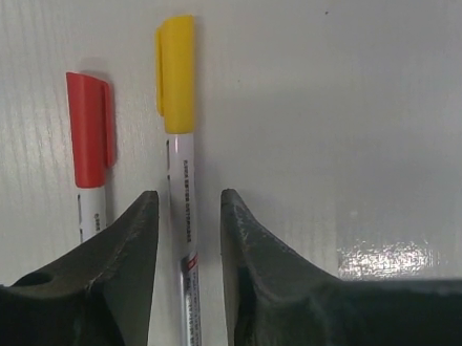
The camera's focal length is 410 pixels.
Question: Which vertical direction in the image is the red cap at (88, 93) from the yellow cap at (175, 36)? Answer up or down.
Answer: down

Question: Please say whether the red cap at (88, 93) is too wide for gripper fingers that open to 30 millimeters. Yes or no?
Answer: no

Question: Which horizontal direction in the frame leads the yellow cap at (175, 36) to the red cap at (88, 93)?
Answer: left

Question: Is the 30 millimeters opening of the gripper too small for the yellow cap at (175, 36)? Yes or no?
Answer: no

